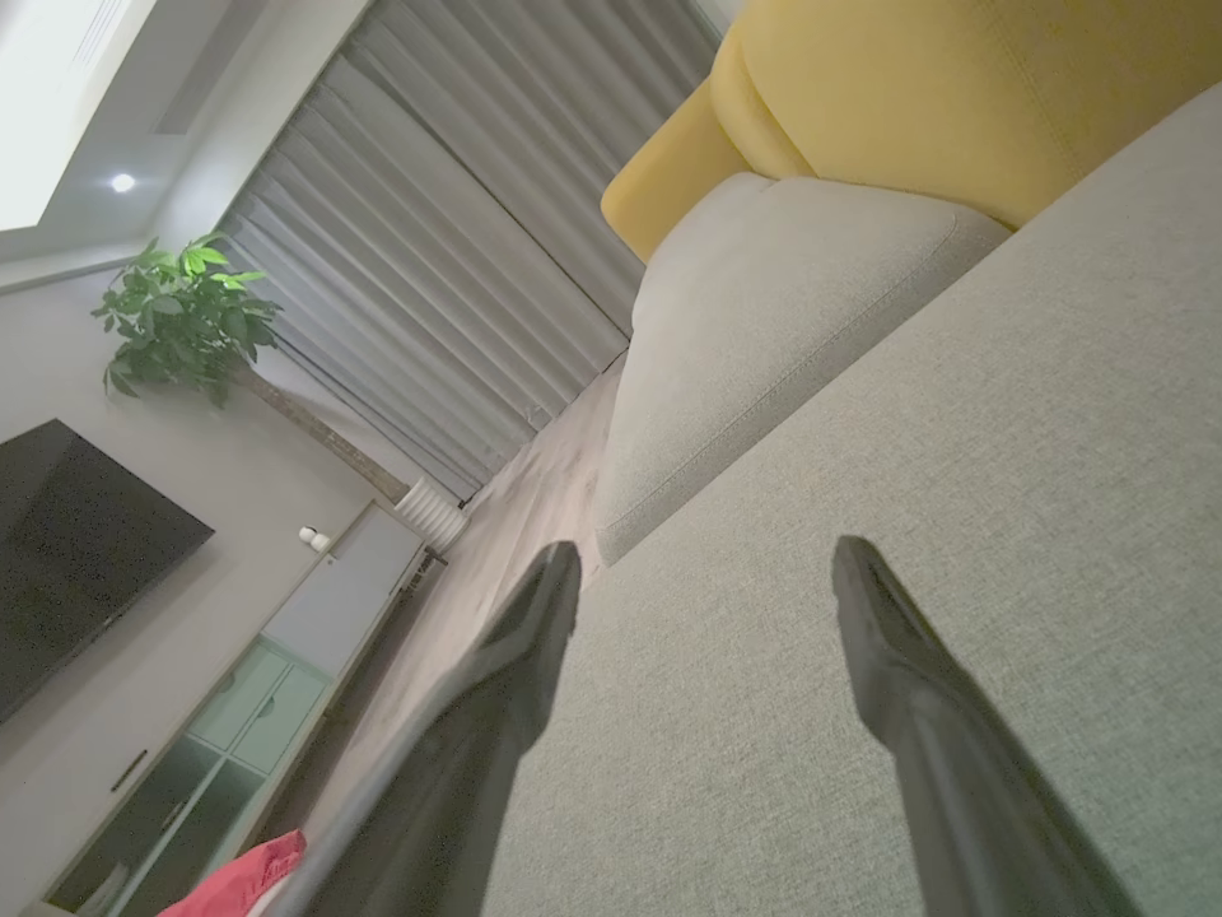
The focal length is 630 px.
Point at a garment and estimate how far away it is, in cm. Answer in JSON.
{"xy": [246, 879], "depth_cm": 45.6}
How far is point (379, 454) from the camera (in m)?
3.85
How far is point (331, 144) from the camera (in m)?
3.28
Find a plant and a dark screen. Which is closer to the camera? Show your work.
Plant: pixel (182, 313), depth ≈ 292.6 cm
Dark screen: pixel (1, 580), depth ≈ 199.4 cm
Compare the depths: 199.4 < 292.6
Answer: dark screen
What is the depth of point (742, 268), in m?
1.01
